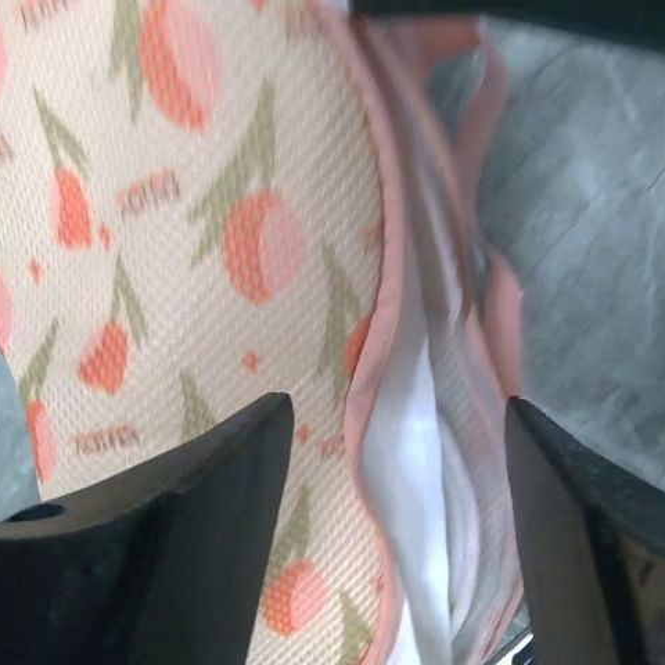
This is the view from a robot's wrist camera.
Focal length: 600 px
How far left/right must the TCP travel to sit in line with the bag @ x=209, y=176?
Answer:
It's 48 mm left.
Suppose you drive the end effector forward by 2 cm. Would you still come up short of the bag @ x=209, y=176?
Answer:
yes
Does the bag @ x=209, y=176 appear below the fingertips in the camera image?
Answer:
No.
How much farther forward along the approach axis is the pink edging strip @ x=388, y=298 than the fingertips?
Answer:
38 mm from the fingertips.
